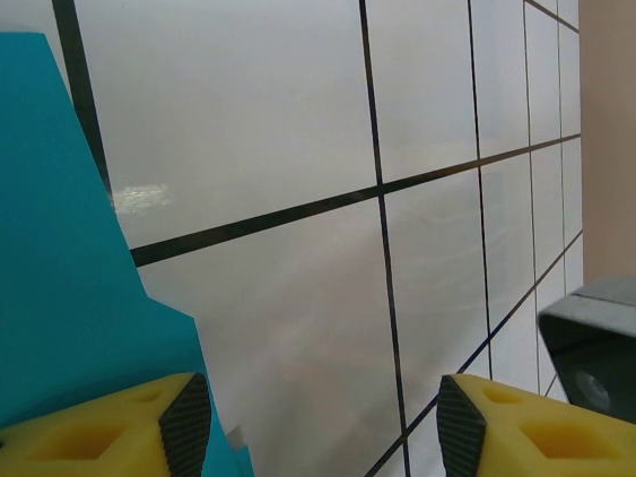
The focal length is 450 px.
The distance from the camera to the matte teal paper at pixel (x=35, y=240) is 8cm.
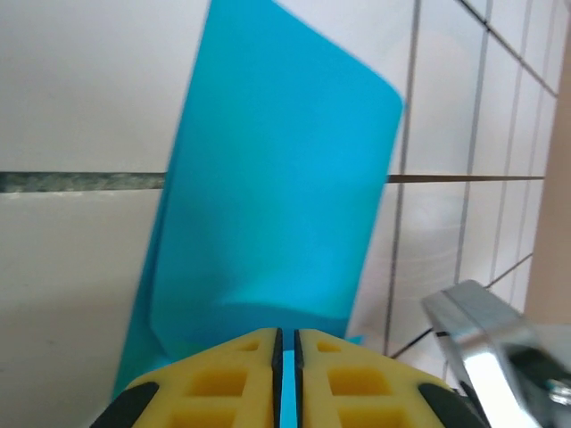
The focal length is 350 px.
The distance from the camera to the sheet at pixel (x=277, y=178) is 11cm.
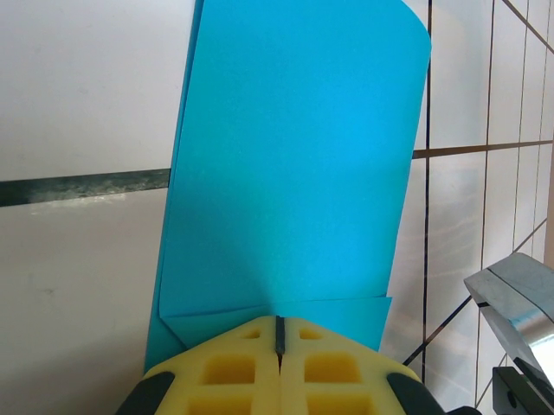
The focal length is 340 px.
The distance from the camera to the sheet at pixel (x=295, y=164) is 10cm.
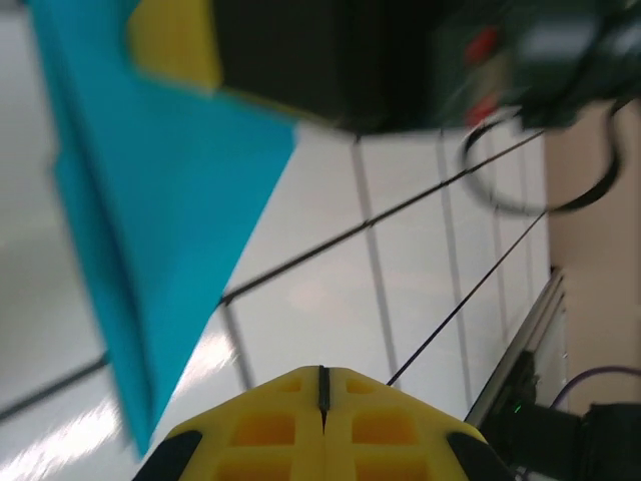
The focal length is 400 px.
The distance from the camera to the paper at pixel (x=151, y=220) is 13cm.
